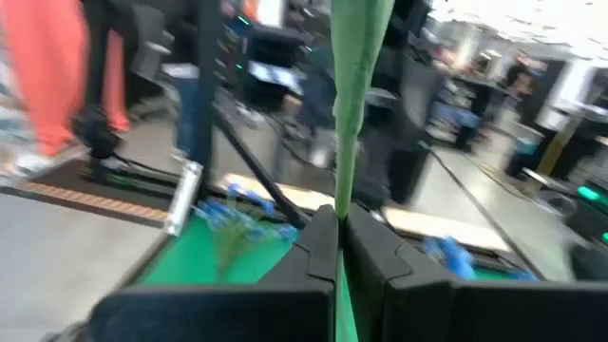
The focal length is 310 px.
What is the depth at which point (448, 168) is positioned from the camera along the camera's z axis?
3.835 metres

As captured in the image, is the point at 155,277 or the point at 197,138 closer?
the point at 155,277

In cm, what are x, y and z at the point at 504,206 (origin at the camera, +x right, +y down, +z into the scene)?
(204.5, 39.2, 307.7)

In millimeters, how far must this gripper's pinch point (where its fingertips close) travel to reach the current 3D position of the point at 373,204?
550

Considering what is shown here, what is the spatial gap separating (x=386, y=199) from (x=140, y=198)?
53.3 centimetres

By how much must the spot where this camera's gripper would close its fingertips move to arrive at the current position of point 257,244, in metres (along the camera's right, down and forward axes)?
(-0.099, 0.133, 0.498)

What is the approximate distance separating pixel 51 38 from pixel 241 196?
2.559 metres

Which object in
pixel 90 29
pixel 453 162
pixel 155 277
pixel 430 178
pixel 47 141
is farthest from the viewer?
pixel 453 162

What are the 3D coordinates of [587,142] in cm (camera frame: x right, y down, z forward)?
(297.1, -25.9, 316.6)

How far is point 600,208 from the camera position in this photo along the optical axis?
104.49 inches

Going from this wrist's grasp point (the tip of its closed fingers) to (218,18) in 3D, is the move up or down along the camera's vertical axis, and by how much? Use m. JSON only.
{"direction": "up", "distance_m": 0.281}

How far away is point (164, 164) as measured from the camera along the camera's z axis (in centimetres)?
254.8

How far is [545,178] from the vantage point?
11.222 feet

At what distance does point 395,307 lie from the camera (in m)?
0.053

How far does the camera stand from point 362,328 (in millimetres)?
76

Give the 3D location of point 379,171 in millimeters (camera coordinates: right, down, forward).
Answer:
(152, 7, 611)

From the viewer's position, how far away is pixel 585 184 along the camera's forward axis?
286.4 cm

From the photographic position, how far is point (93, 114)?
24.93 inches

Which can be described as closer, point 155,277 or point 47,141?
point 155,277

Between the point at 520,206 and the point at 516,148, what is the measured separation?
3.003 feet

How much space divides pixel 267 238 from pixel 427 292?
1.996 ft

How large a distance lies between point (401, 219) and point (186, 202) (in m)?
0.515

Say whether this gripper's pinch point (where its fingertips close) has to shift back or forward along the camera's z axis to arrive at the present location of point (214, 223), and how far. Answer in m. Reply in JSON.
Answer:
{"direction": "forward", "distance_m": 0.508}

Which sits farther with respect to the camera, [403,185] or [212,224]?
[403,185]

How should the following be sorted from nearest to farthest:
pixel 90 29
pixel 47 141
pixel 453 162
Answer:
pixel 90 29 < pixel 47 141 < pixel 453 162

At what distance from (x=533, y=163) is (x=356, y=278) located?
4385mm

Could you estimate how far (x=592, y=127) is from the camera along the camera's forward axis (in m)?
3.108
